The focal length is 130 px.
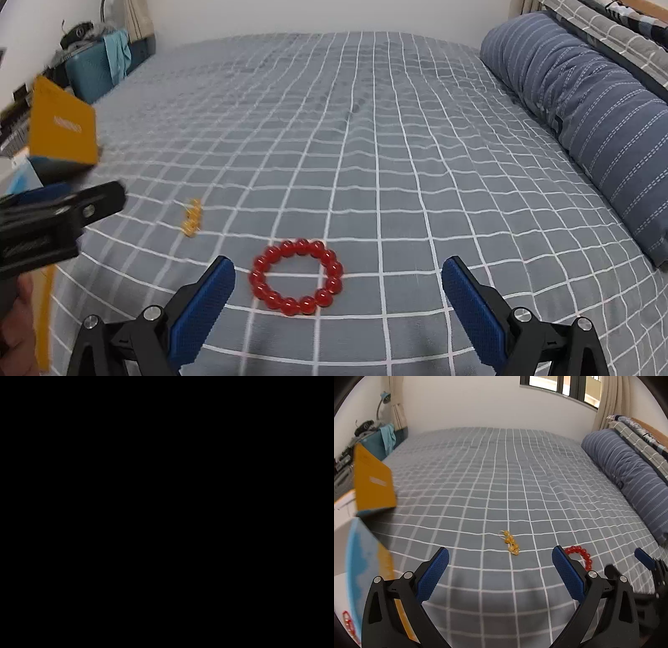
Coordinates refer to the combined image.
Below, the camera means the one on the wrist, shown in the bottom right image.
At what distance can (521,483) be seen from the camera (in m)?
0.399

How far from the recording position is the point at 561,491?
0.389 metres

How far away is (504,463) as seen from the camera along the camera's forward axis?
1.649ft

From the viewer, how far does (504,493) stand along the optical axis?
1.150 feet

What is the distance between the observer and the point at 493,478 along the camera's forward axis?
411mm

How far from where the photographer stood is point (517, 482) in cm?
39.8

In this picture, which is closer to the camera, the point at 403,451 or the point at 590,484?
the point at 590,484

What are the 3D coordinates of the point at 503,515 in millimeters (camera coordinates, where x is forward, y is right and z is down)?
(290, 8, 4)

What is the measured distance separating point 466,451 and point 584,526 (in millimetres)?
618

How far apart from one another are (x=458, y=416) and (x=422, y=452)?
44.2cm

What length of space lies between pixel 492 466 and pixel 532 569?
40.0cm

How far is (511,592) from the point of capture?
16.7 cm

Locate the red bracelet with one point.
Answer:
(581,556)

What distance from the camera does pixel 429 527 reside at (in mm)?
243

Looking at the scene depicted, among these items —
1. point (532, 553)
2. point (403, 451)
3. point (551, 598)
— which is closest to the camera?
point (551, 598)

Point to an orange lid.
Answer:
(371, 484)

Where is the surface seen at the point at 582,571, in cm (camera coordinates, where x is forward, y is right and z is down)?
(6.7, 5.6, 3.9)

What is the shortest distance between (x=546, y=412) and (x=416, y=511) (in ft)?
3.485

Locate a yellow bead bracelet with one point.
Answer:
(511,542)
